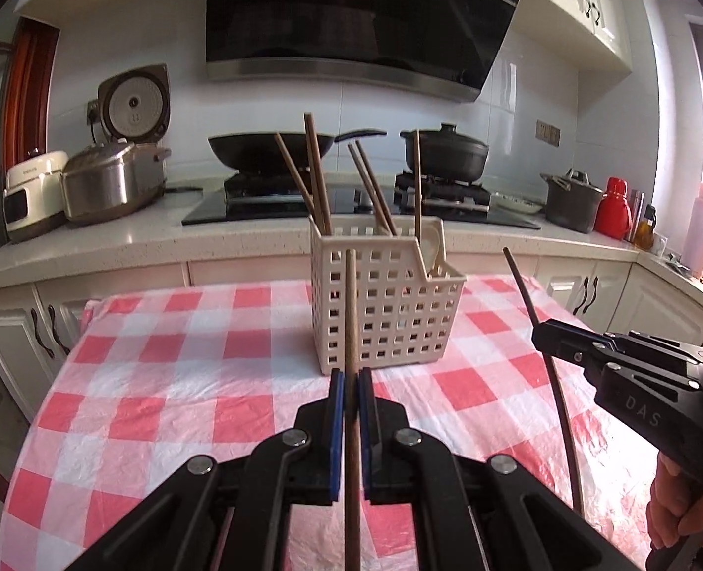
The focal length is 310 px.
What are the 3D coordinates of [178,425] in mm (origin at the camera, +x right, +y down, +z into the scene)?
(-159, 125, 226)

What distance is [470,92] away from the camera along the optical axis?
0.876 meters

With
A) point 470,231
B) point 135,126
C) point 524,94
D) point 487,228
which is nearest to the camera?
point 470,231

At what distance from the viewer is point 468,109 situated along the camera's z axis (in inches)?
39.50

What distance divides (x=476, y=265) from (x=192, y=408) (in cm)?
54.8

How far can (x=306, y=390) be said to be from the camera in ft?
0.946

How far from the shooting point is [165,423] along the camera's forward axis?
0.224 meters

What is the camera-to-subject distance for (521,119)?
105.9 cm

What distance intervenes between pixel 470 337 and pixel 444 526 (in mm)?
372

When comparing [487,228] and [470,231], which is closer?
[470,231]

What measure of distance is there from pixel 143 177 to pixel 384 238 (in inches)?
27.79

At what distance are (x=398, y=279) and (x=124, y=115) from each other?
989mm

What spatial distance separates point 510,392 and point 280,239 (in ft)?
1.240

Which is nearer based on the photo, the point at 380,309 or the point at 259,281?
the point at 380,309

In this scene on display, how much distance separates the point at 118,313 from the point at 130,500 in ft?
1.069

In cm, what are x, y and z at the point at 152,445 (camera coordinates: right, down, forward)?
(-17.5, 13.7, 19.9)

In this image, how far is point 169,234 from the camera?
1.426 ft

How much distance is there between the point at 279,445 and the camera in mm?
71

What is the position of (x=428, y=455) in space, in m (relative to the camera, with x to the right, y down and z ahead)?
(0.020, 0.043, 0.067)

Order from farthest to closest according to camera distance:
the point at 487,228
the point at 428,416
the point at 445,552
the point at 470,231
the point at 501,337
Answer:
the point at 487,228, the point at 470,231, the point at 501,337, the point at 428,416, the point at 445,552

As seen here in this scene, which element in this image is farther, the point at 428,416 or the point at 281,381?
the point at 281,381

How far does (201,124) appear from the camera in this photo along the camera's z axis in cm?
82.2

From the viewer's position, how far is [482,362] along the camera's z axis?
1.110 feet
